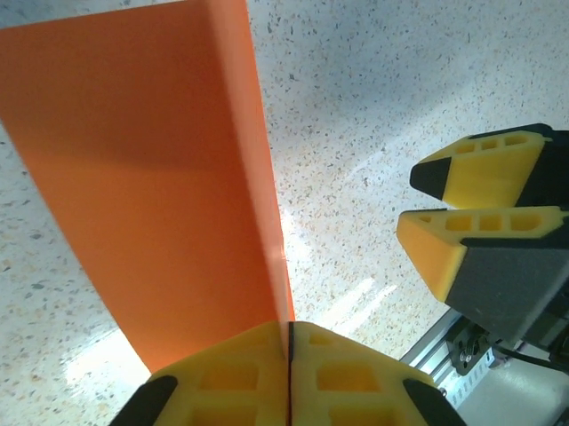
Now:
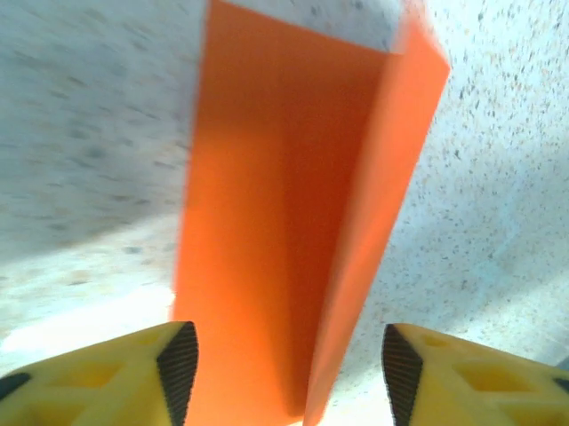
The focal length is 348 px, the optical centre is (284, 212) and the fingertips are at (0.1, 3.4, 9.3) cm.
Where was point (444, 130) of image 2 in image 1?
[267, 64]
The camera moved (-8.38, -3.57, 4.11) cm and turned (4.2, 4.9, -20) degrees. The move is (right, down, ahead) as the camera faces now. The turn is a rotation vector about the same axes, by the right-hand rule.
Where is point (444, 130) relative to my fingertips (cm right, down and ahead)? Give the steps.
In image 1: (267, 64)
Lens distortion: small
With the camera's turn undone = (267, 64) rotated by (-4.2, -4.9, 20) degrees = (285, 91)
Disparity in x = 285 - 444 = -159 px
Pixels from centre = 285 - 284 = 1 px
Depth = (focal length * move right - pixels from centre * move ahead) / disparity = (348 * (-8.38) - 1 * 4.11) / (-159) = (-2916.24 - 4.11) / (-159) = -2920.35 / (-159) = 18.4 cm
Right of the camera = (x - centre x) * depth / focal length = (444 - 284) * 18.4 / 348 = 8.5 cm
Down from the camera = (y - centre y) * depth / focal length = (130 - 212) * 18.4 / 348 = -4.3 cm
From the fingertips = (right, down, depth) - fingertips = (8.5, -4.3, 18.4) - (0.1, 3.4, 9.3) = (8.4, -7.7, 9.1) cm
Would the fingertips close on that exact spot? no
